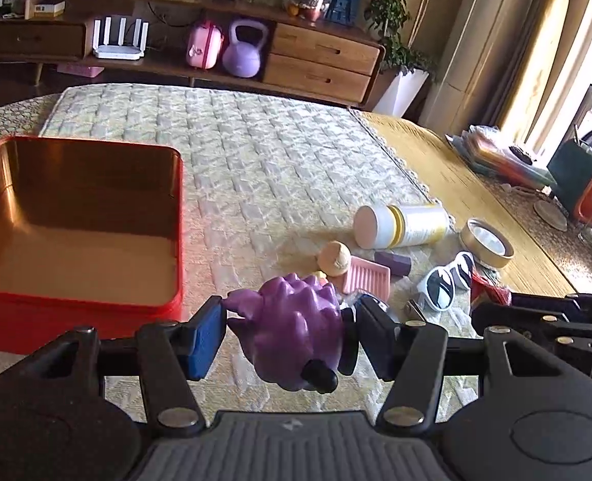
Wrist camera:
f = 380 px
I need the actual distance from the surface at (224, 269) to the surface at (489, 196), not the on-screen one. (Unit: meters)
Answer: 0.491
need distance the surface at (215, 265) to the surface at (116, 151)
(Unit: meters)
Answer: 0.138
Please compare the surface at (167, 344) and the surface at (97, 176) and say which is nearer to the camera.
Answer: surface at (167, 344)
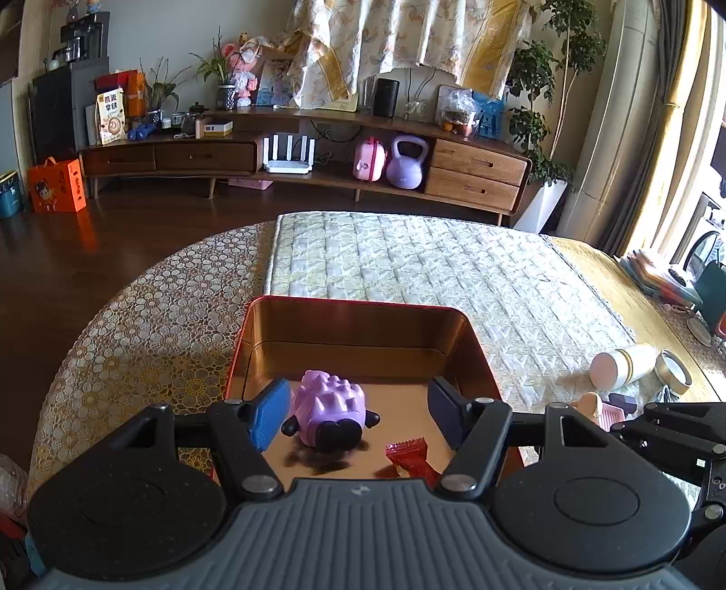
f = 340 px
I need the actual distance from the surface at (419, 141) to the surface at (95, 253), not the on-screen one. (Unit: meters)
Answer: 1.603
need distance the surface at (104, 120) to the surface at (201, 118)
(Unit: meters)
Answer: 0.662
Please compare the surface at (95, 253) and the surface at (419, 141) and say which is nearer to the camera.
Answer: surface at (95, 253)
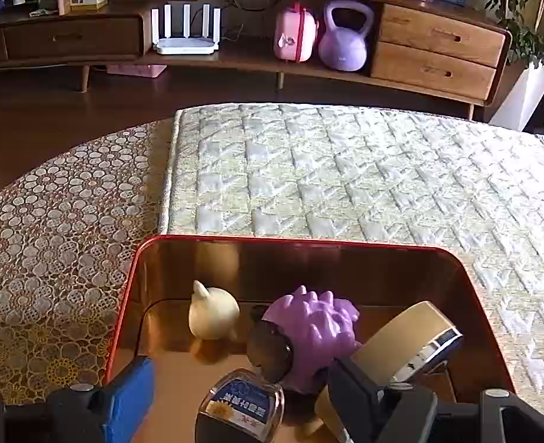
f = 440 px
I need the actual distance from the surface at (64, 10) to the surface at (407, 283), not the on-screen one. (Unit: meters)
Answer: 1.624
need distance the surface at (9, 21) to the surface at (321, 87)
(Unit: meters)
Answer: 1.272
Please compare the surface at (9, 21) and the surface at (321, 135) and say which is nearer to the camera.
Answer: surface at (321, 135)
